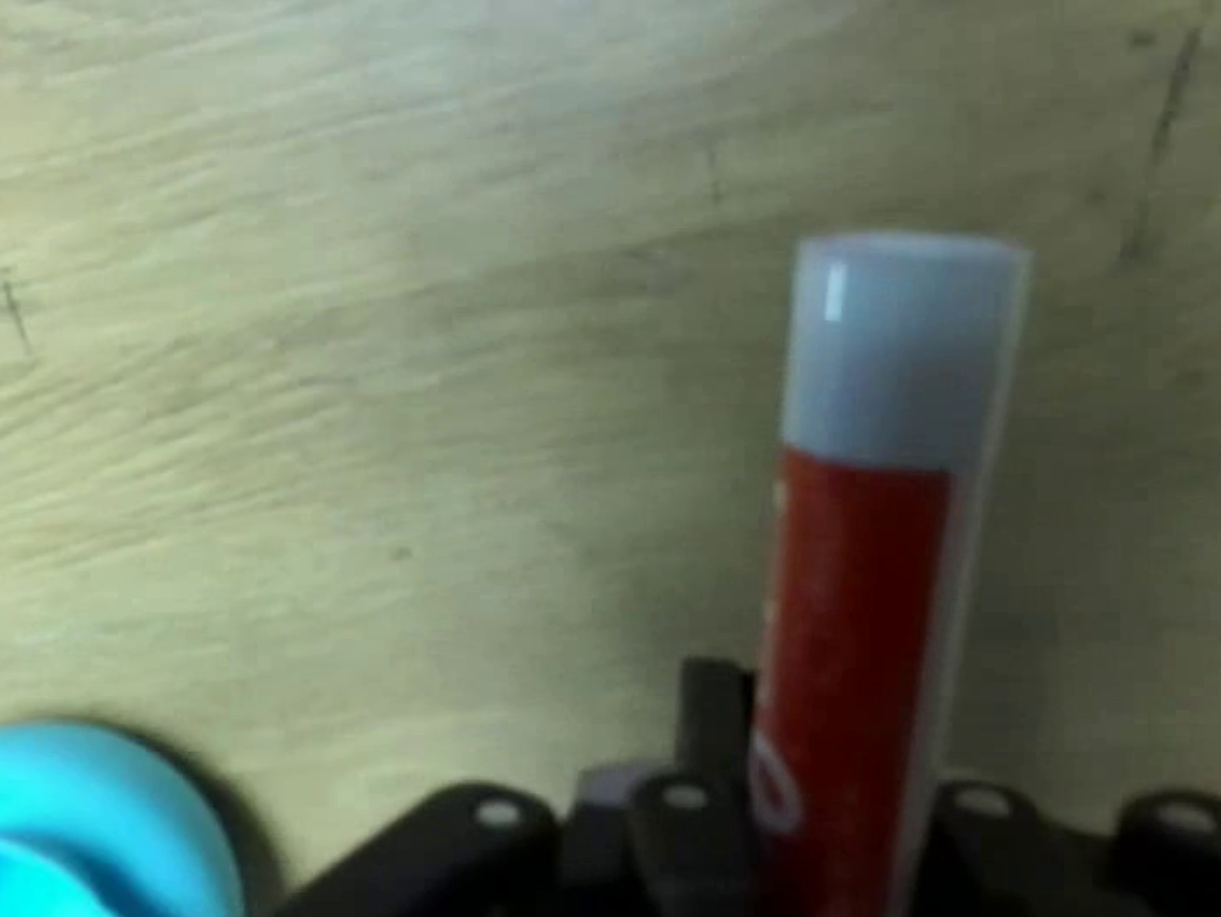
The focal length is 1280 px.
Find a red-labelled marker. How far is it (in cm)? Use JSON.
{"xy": [908, 298], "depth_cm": 10.4}
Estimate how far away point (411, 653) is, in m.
0.31
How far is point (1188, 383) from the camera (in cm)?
26.1
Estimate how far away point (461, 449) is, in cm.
28.2
